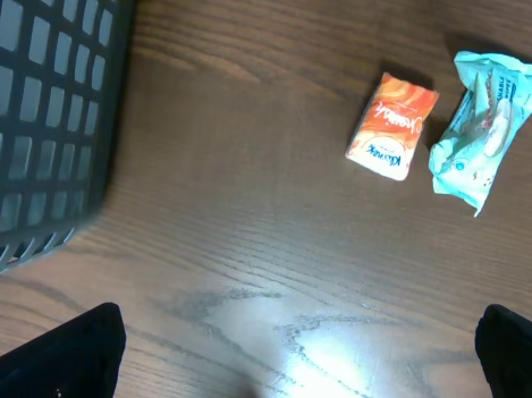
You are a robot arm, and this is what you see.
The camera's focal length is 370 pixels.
gripper has to go left to reach the teal packet at column 504, row 82? Answer yes or no.
Answer:
No.
Say whether I should move up or down, in my camera's view, to point at the teal packet at column 504, row 82.
Answer:
Up.
Along the approach axis only, how far from the fingertips to the teal packet at column 504, row 82?
Answer:
8.2 in.
